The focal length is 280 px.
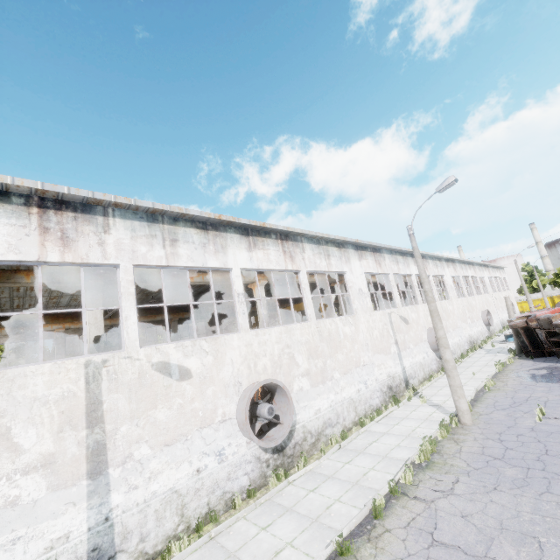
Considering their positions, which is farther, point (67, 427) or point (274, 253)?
point (274, 253)

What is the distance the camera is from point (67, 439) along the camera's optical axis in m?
6.76

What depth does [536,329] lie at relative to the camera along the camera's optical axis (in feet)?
66.8

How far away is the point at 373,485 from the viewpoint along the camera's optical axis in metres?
8.69

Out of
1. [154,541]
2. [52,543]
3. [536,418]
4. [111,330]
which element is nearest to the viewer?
[52,543]

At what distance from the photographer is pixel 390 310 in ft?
63.5

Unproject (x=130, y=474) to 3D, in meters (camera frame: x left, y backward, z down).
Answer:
(3.94, -7.39, 5.14)

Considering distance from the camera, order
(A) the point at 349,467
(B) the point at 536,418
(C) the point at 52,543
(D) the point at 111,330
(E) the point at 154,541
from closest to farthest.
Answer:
(C) the point at 52,543
(E) the point at 154,541
(A) the point at 349,467
(B) the point at 536,418
(D) the point at 111,330

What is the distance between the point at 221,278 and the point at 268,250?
10.1ft

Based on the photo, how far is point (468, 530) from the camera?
20.5 ft

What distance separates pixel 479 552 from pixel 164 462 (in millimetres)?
7684

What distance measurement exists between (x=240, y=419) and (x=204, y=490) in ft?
7.06

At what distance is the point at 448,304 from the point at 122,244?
28792 millimetres

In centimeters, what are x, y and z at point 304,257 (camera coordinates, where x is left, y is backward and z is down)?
(-126, -1462, -117)

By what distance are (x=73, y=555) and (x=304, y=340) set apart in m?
9.44

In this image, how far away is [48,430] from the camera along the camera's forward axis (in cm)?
659

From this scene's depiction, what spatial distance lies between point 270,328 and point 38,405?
24.7 ft

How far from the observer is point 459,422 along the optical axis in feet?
39.0

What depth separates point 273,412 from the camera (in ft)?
32.9

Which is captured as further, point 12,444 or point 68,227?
point 68,227

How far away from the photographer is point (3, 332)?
57.2ft

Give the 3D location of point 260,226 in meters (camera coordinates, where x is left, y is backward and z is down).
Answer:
(0.88, -12.53, -2.41)
